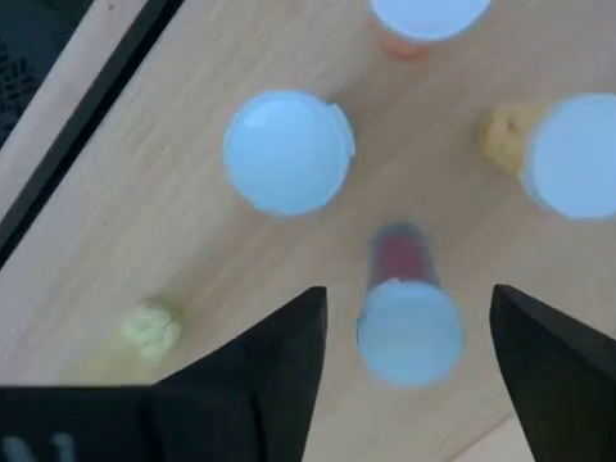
<question>Current distance from fingertips to the pink-red bottle located at 406,322?</question>
<answer>about 1.2 centimetres</answer>
